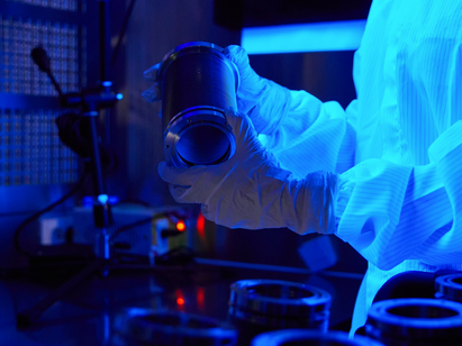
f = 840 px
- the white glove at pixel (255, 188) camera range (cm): 108.2
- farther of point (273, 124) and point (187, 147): point (273, 124)
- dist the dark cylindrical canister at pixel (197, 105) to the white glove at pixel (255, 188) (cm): 18.5
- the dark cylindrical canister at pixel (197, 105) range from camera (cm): 93.4
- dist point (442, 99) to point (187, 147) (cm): 36.5
